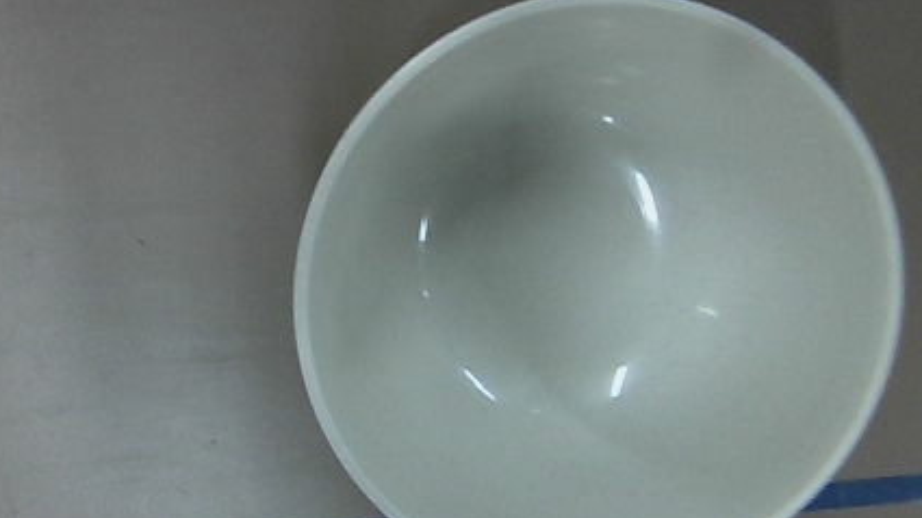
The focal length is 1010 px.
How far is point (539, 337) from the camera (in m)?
0.316
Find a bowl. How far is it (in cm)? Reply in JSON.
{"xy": [602, 256], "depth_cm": 31.2}
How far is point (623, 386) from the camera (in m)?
0.320
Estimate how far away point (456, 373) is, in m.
0.315
